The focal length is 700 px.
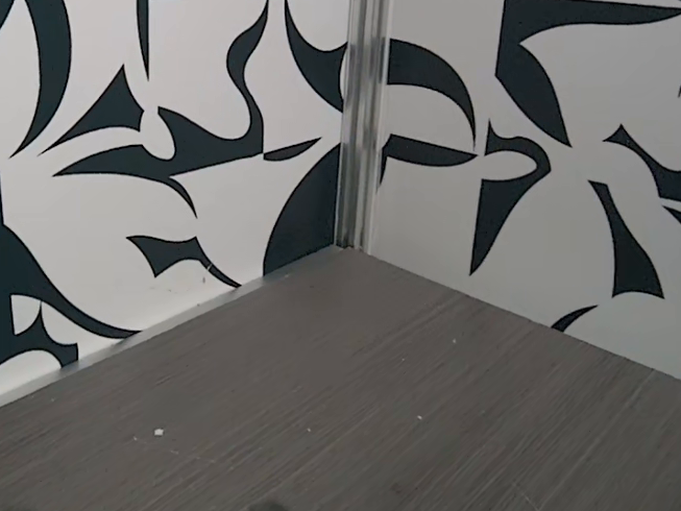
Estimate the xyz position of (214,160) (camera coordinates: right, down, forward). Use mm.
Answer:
(-132, -95, 735)

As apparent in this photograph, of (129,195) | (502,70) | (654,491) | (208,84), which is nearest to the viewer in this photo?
(654,491)

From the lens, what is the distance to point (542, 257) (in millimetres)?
869

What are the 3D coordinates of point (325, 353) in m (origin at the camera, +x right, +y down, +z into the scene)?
(-0.020, 0.084, 0.708)

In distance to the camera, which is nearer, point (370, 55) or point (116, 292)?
point (116, 292)

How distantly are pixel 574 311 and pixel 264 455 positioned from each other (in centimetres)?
43.8

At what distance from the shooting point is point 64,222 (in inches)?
23.16

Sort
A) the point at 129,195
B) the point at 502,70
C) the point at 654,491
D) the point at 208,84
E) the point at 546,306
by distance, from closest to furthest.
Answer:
the point at 654,491, the point at 129,195, the point at 208,84, the point at 502,70, the point at 546,306

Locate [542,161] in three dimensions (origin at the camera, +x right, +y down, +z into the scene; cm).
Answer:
(20.2, -10.0, 83.6)

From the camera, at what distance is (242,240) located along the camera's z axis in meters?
0.814

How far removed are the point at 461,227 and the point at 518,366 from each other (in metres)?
0.223

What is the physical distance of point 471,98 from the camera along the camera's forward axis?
857mm

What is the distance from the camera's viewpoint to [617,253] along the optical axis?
32.51 inches

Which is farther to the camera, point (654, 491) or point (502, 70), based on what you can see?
point (502, 70)

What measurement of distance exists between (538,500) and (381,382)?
149mm

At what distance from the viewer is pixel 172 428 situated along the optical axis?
22.44 inches

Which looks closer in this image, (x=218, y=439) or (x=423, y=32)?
(x=218, y=439)

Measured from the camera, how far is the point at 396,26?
2.884 ft

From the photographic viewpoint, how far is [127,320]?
688 mm

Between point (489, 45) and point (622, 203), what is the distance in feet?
0.649

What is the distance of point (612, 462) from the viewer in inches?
24.69

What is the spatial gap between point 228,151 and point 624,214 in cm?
39.3

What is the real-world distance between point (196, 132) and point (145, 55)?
109mm
